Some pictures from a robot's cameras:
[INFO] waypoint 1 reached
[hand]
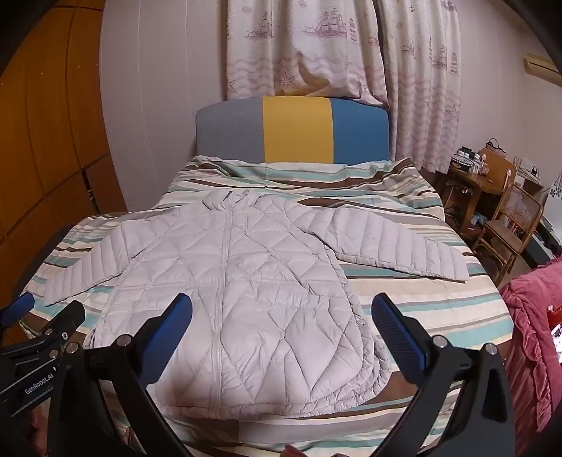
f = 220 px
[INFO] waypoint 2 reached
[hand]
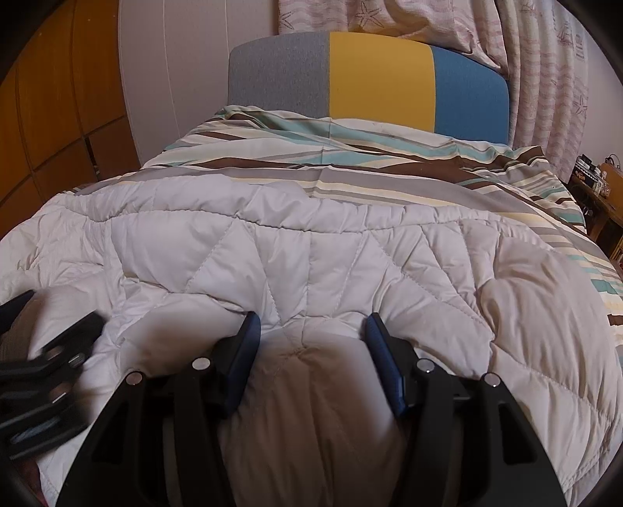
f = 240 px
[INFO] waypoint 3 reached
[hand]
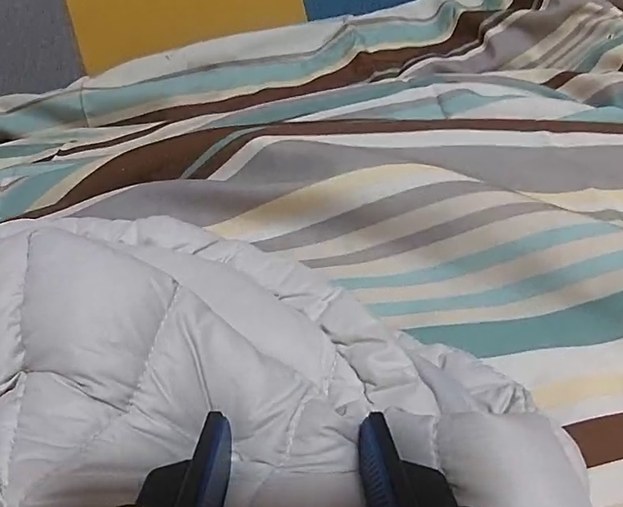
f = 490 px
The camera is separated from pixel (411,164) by 22 centimetres.
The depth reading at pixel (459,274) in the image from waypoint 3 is 19 centimetres.
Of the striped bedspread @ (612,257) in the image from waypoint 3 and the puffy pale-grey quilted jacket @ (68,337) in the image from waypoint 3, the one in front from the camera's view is the puffy pale-grey quilted jacket.
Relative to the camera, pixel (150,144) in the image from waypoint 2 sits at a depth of 120 centimetres.
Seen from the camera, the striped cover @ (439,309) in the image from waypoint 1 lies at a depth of 37 centimetres.
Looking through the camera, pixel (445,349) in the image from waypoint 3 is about 14 centimetres away.
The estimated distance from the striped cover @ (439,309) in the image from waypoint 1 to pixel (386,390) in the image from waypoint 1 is 24 centimetres.
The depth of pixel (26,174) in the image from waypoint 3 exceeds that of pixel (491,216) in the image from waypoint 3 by 21 centimetres.
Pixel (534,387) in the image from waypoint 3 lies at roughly 15 centimetres from the camera.
